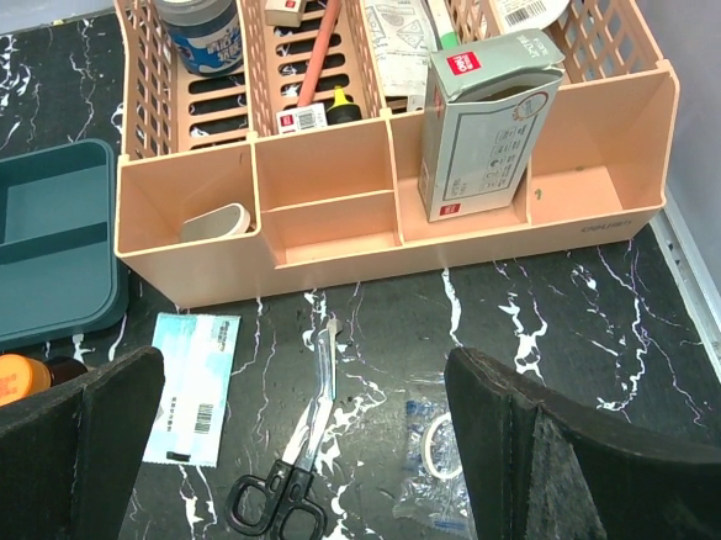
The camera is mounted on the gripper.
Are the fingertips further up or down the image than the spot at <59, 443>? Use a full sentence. In the image, the fingertips appear further up.
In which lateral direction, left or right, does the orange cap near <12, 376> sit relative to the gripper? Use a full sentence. Measured against the claw, the orange cap near <12, 376> lies left.
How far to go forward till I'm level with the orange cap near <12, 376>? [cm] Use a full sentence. The orange cap near <12, 376> lies ahead of the gripper tips, along the gripper axis, by 4.3 cm.
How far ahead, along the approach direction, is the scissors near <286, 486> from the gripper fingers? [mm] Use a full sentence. Measured along the approach axis, the fingertips are short of the scissors near <286, 486> by 19 mm.
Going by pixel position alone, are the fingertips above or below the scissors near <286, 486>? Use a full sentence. In the 2D image, the fingertips are above the scissors near <286, 486>.
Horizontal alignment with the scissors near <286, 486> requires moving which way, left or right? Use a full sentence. In the photo, the scissors near <286, 486> is found to the left of the gripper.
